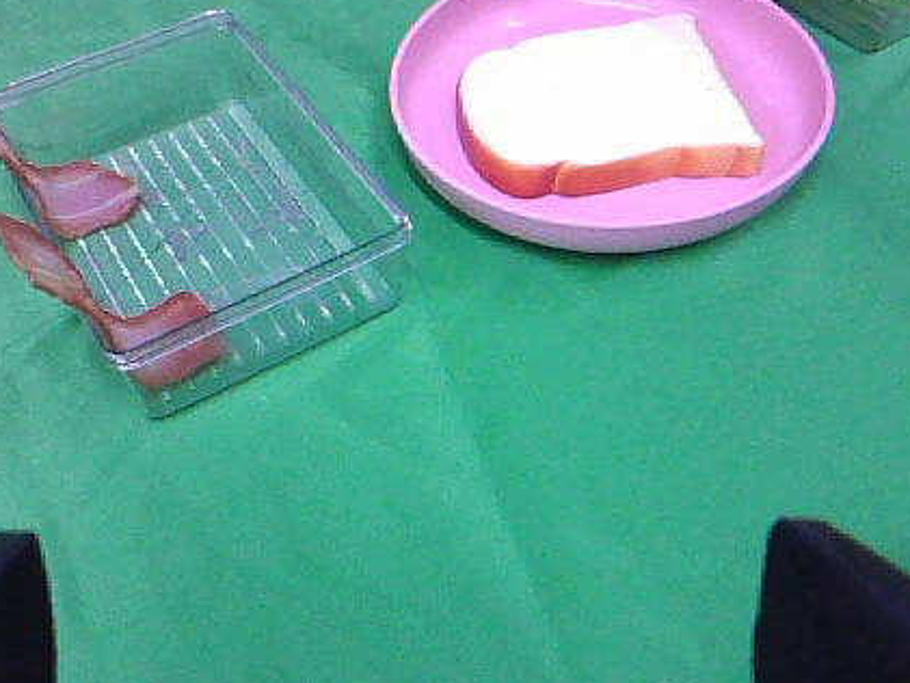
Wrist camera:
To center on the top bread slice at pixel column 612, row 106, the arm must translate right.
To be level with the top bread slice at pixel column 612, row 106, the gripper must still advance 40.5 centimetres.
